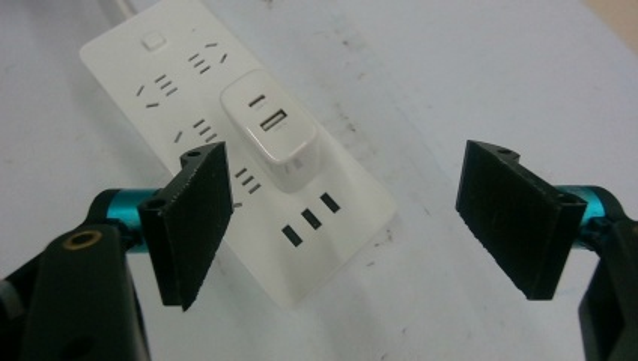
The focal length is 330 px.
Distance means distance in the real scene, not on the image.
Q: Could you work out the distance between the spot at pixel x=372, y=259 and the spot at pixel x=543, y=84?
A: approx. 0.193m
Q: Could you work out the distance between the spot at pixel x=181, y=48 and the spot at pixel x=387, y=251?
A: approx. 0.187m
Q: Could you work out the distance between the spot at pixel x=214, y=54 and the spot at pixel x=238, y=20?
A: approx. 0.067m
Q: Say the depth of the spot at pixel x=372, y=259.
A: approx. 0.203m
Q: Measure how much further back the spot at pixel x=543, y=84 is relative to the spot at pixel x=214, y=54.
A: approx. 0.038m
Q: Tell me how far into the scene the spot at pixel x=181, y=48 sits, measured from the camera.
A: approx. 0.214m
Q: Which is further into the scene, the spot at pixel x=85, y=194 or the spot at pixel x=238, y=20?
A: the spot at pixel x=238, y=20
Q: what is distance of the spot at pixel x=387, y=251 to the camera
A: approx. 0.205m
